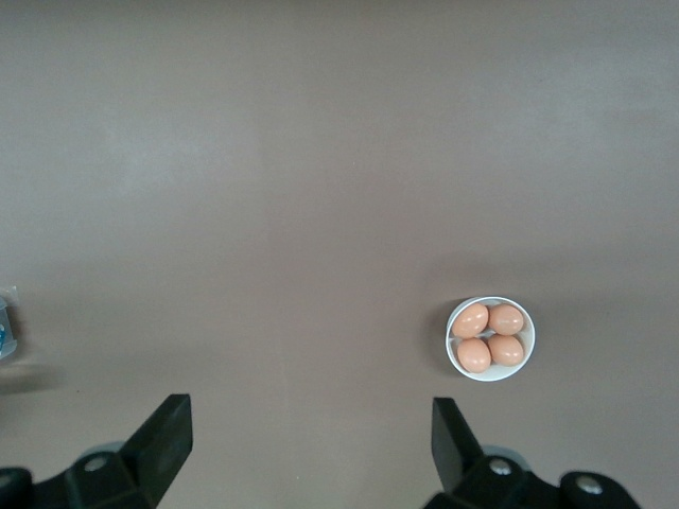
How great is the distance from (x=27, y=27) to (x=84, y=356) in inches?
17.94

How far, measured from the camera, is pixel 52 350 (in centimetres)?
60.5

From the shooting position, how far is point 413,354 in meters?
0.598

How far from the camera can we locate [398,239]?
1.869ft

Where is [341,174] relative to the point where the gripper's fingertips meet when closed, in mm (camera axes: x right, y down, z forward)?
(9, -170, 392)

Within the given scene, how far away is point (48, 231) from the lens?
57.6 cm

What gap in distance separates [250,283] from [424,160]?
295mm

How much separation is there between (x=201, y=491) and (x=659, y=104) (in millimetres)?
862

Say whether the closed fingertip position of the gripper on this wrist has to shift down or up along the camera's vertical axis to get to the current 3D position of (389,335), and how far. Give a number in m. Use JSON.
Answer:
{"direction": "down", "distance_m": 0.055}

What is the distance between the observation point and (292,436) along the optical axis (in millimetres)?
622

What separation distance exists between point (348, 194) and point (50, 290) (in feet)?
1.486

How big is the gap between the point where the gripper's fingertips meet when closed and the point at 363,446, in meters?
0.517

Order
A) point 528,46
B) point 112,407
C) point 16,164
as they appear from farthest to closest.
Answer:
point 112,407 > point 16,164 > point 528,46

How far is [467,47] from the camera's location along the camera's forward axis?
526 millimetres

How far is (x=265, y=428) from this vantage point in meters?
0.621

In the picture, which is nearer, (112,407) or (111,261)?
(111,261)

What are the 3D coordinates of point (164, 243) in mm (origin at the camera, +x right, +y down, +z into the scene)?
(-249, -18, 576)

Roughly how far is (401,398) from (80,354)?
483 millimetres

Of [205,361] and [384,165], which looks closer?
[384,165]

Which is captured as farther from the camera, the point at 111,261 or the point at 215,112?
the point at 111,261

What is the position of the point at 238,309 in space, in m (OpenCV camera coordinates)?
(-0.149, 0.076, 0.590)

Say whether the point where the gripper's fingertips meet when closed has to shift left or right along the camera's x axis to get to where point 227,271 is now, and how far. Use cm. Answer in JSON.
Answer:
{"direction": "left", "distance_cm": 15.1}

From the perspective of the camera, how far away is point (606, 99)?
1.751 feet

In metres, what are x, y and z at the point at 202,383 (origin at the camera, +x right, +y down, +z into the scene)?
(-0.209, 0.190, 0.610)

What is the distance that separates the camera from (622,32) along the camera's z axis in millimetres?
520

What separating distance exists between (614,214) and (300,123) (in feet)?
1.464

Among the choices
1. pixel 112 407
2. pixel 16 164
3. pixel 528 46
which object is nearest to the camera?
pixel 528 46
